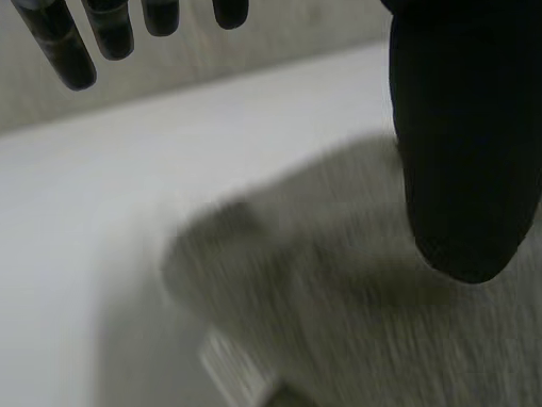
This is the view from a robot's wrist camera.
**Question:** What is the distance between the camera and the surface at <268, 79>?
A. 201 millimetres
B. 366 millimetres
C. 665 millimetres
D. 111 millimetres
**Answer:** C.

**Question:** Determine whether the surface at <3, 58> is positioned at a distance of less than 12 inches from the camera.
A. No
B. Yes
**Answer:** A.

